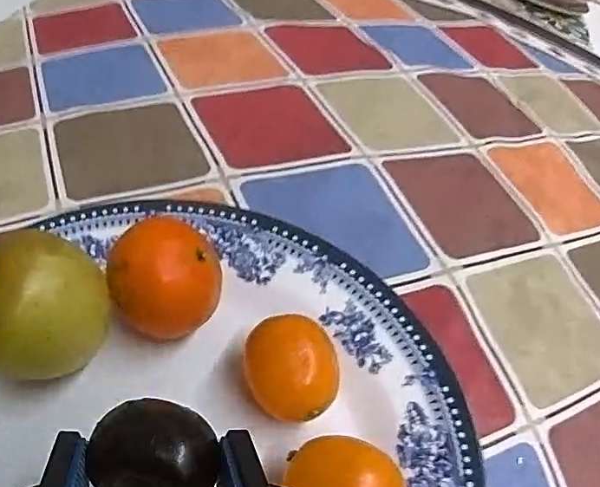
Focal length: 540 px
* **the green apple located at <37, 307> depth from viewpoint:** 14 centimetres.
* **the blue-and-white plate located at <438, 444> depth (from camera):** 16 centimetres.
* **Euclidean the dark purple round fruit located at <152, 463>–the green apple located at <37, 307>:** 6 centimetres.
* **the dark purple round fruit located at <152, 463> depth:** 10 centimetres.
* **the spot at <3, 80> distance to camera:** 28 centimetres.
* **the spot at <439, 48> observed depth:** 38 centimetres.
